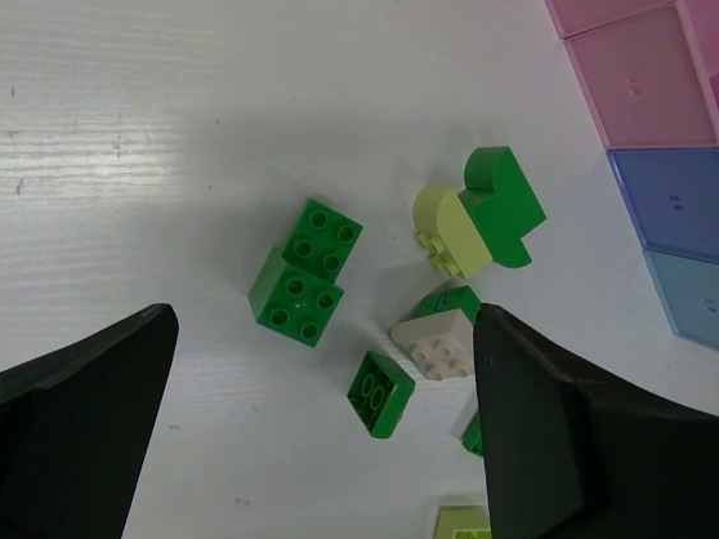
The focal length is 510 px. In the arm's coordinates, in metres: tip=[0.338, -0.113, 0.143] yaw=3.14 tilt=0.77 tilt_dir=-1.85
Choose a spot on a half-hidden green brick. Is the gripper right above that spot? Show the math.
Half-hidden green brick: at (294, 303)
Where the gripper would land: (255, 258)
Offset right in the image ≈ 0.012 m
Offset up in the image ≈ -0.015 m
Image right, in the arm's axes = (cos(yaw), sin(yaw)) = (cos(3.14), sin(3.14)) = (-1.000, 0.002)
Image up, in the arm's axes = (-sin(yaw), cos(yaw)) = (-0.002, -1.000)
Move = offset right * image right + offset up * image up = 0.012 * (-1.000, 0.002) + (-0.015) * (-0.002, -1.000) = (-0.012, 0.015) m
Target = tip + move = (0.338, -0.113) + (-0.012, 0.015) = (0.326, -0.098) m
Length of the move = sqrt((-0.012)^2 + 0.015^2) = 0.019 m
Lined up (within 0.02 m)? 0.019 < 0.02, so yes
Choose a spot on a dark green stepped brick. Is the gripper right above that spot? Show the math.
Dark green stepped brick: at (383, 387)
Where the gripper would land: (255, 258)
Offset right in the image ≈ 0.065 m
Offset up in the image ≈ -0.069 m
Image right, in the arm's axes = (cos(yaw), sin(yaw)) = (cos(3.14), sin(3.14)) = (-1.000, 0.002)
Image up, in the arm's axes = (-sin(yaw), cos(yaw)) = (-0.002, -1.000)
Move = offset right * image right + offset up * image up = 0.065 * (-1.000, 0.002) + (-0.069) * (-0.002, -1.000) = (-0.065, 0.069) m
Target = tip + move = (0.338, -0.113) + (-0.065, 0.069) = (0.273, -0.044) m
Length of the move = sqrt((-0.065)^2 + 0.069^2) = 0.095 m
Lined up (within 0.02 m)? 0.095 >= 0.02, so no
